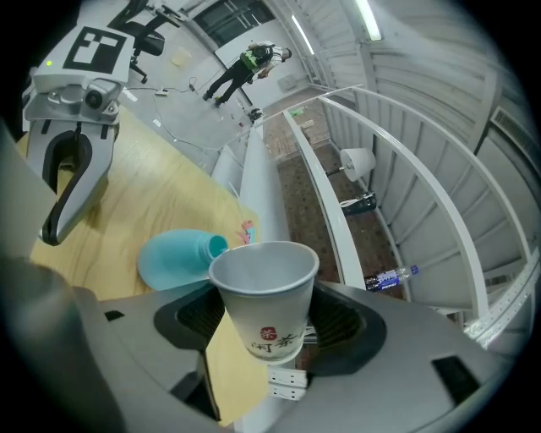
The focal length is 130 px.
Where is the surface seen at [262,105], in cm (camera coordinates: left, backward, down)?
(20.8, -414.0, -446.1)

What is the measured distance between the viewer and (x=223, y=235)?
303 mm

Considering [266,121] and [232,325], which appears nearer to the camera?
[232,325]

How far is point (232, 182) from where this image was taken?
137.9cm

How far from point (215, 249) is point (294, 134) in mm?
989

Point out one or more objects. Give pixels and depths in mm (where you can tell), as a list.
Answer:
- cup (266,293)
- vase (177,259): 99 mm

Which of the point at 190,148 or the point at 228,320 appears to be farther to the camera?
the point at 190,148

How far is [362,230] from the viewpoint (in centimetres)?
87.9

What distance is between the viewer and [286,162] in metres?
1.746

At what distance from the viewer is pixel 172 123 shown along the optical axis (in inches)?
39.76

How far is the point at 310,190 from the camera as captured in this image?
4.330 ft

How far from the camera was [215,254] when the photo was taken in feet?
0.322

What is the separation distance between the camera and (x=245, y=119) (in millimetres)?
2995

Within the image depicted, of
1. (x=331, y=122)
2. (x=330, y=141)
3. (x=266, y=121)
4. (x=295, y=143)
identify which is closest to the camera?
(x=331, y=122)

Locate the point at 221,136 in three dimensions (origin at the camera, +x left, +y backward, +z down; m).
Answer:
(0.732, -1.782, -1.285)

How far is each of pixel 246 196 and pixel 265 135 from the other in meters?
2.506

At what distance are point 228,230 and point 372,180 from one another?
1.056m

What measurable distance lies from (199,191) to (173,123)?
1.505 metres
